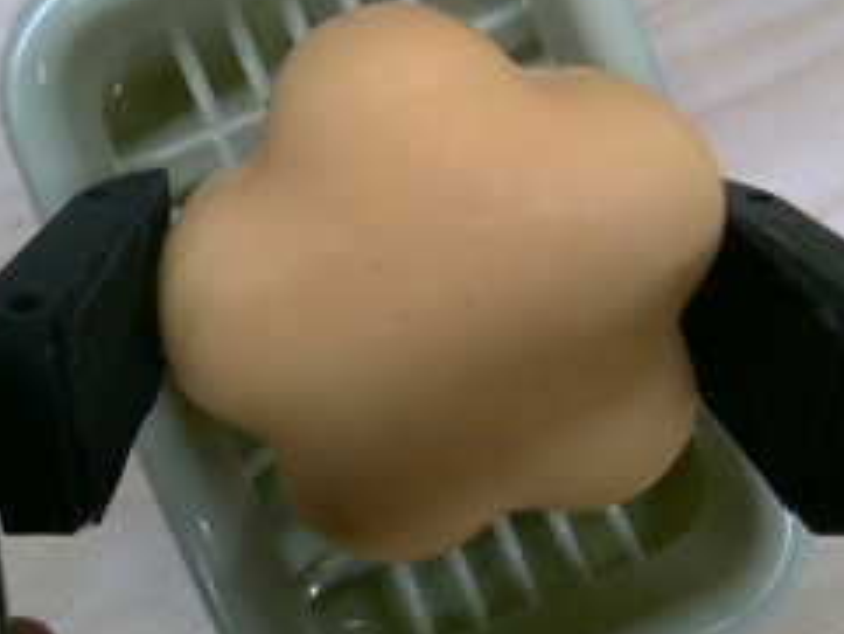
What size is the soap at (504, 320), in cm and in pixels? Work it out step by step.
Real span ≈ 6.2 cm
Endpoints: (188, 205), (695, 390)
Span in pixels = √((695 − 188)² + (390 − 205)²) = 540 px
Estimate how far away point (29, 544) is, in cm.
13.4
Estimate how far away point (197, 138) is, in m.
0.126
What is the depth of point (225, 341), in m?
0.078
